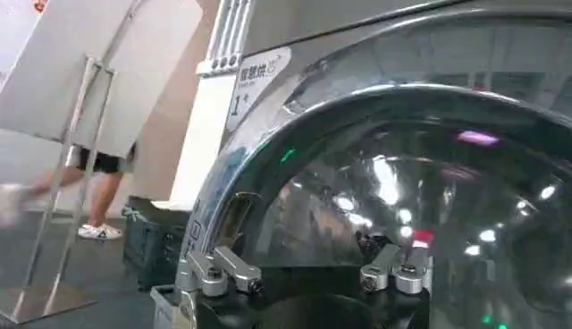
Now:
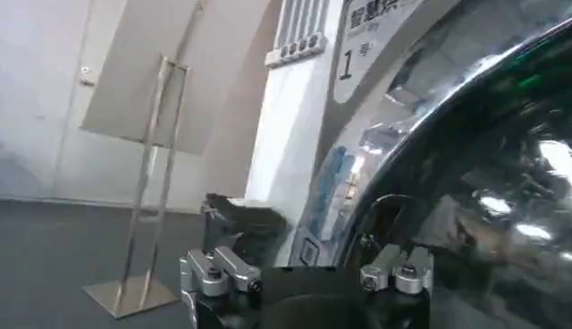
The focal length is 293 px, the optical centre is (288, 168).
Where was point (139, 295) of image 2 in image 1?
[45, 300]
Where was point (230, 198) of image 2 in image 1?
[154, 201]
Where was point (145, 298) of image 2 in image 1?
[51, 303]
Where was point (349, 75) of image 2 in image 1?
[236, 113]
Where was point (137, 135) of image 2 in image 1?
[54, 133]
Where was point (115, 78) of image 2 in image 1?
[32, 74]
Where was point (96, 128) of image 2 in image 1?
[8, 123]
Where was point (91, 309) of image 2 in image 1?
out of view
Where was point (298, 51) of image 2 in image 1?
[228, 65]
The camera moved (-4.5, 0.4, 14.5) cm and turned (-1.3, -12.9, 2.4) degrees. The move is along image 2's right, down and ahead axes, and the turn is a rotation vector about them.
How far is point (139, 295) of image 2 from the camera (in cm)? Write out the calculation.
In image 1: (45, 300)
Lens distortion: small
Corrected for the turn = (45, 300) rotated by (1.3, 12.9, -2.4) degrees = (146, 282)
Disparity in y = 282 − 295 = -13 px
Pixels from centre = 282 − 168 = 114 px
Depth = (focal length × move down − pixels from centre × move ahead) / disparity = (293 × 0.4 − 114 × 14.5) / (-13) = (117.2 − 1653) / (-13) = -1535.8 / (-13) = 118.1 cm
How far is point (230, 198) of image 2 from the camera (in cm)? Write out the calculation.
In image 1: (154, 201)
Lens distortion: small
Corrected for the turn = (154, 201) rotated by (1.3, 12.9, -2.4) degrees = (229, 196)
Disparity in y = 196 − 198 = -2 px, too small to triangulate
Estimated depth ≈ 169.3 cm
